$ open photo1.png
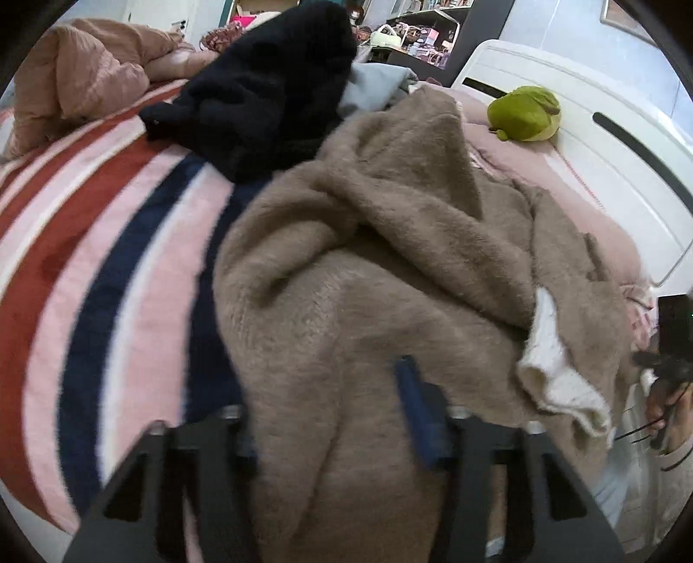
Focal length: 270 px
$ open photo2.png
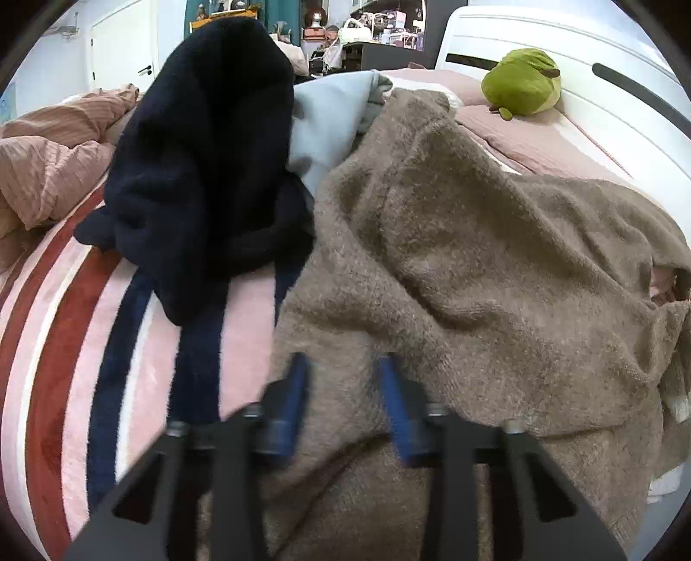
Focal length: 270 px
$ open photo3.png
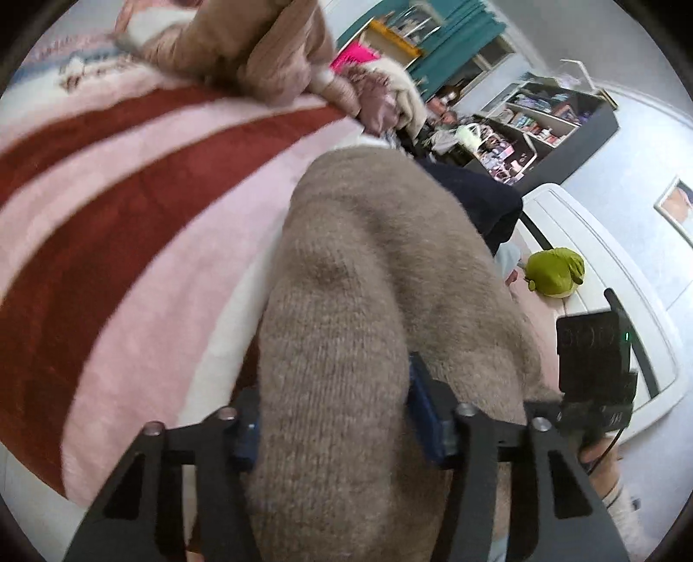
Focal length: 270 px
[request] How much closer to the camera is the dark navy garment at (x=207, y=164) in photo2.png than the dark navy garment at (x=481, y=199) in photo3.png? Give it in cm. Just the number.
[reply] 14.9
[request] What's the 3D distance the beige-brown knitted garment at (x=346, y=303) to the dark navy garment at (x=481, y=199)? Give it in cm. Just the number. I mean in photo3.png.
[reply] 27.8
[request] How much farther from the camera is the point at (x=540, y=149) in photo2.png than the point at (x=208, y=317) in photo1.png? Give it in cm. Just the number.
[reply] 23.1
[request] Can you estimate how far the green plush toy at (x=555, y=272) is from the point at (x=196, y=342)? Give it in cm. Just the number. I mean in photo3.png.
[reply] 104.0
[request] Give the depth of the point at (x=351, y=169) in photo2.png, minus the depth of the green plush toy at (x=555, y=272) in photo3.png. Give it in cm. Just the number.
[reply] -59.9
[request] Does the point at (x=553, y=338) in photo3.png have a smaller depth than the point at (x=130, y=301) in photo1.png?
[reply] no
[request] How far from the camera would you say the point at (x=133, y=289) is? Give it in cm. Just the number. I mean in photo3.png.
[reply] 10.5
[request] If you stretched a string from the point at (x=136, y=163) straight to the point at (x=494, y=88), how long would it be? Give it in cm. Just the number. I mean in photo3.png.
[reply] 340.5
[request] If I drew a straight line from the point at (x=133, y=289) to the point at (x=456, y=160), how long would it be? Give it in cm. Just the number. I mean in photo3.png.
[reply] 178.1
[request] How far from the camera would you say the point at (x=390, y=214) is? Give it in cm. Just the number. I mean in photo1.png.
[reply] 14.2
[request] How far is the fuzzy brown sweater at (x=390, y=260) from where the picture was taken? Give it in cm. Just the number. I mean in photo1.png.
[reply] 16.5
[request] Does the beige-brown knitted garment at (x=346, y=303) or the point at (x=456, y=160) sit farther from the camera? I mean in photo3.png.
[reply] point at (x=456, y=160)
